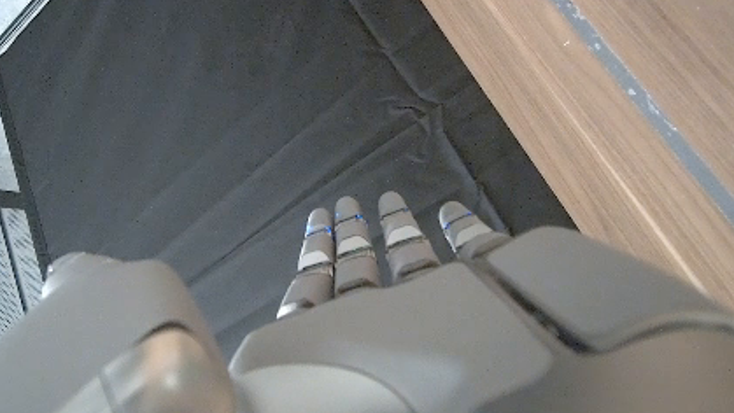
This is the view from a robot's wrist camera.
Looking at the spot at 118,65 and the spot at 699,251, what sits nearer the lens is the spot at 699,251.
The spot at 642,182 has a depth from the camera of 364 millimetres.
A string stretched from the spot at 666,144 to the spot at 642,182 would measure 62 millimetres.
Measured from the camera, the closer of the spot at 489,16 and the spot at 535,193 is the spot at 489,16.
When the spot at 666,144 and the spot at 277,28 are compared by distance to the camera, the closer is the spot at 666,144.
The distance separating the spot at 277,28 and the spot at 699,251 is roughly 598 millimetres.
The actual distance between the spot at 118,65 and the spot at 535,193 is close to 790 millimetres.
